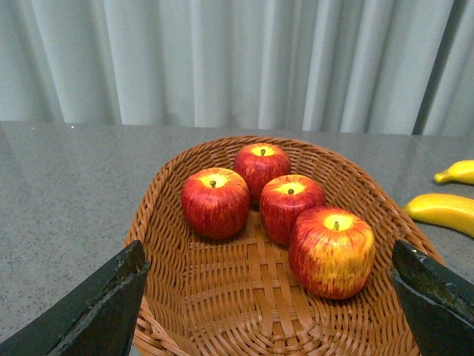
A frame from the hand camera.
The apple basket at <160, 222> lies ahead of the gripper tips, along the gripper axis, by 14.0 cm.
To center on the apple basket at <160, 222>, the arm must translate left.
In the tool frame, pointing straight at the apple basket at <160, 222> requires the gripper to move down.
